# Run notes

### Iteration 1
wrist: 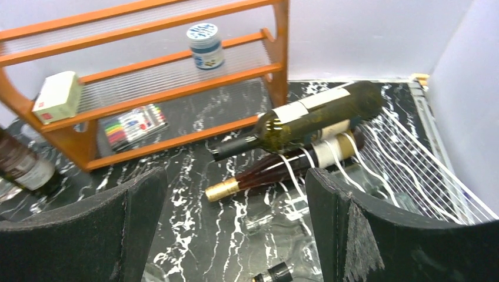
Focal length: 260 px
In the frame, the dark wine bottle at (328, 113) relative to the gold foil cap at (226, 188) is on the right.
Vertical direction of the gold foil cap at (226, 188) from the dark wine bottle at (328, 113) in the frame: down

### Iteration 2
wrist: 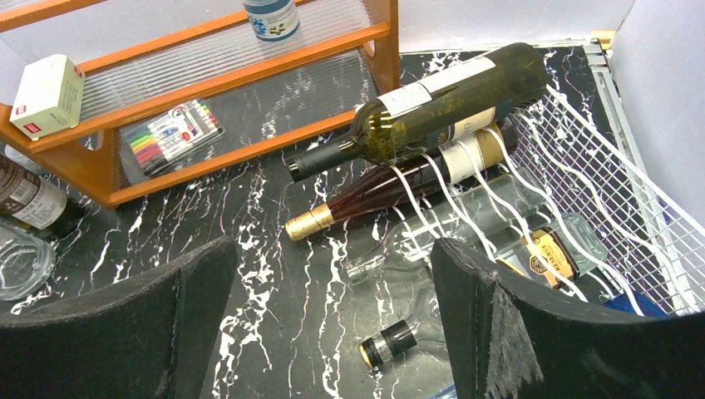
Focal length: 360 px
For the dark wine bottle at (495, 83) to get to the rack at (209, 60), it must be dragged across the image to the left.
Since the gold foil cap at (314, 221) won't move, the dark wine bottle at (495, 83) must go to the left in the image to meet it.
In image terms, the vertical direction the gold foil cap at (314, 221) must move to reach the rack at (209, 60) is up.

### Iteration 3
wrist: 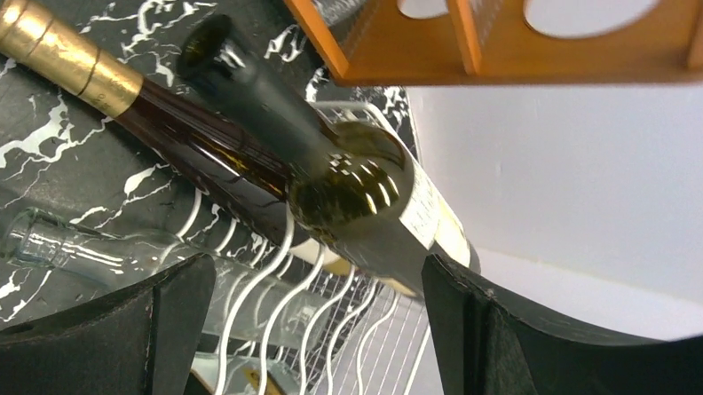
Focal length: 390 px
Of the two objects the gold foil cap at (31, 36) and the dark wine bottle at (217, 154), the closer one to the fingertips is the dark wine bottle.
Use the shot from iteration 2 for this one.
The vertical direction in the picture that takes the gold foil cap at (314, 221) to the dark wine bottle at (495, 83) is up.
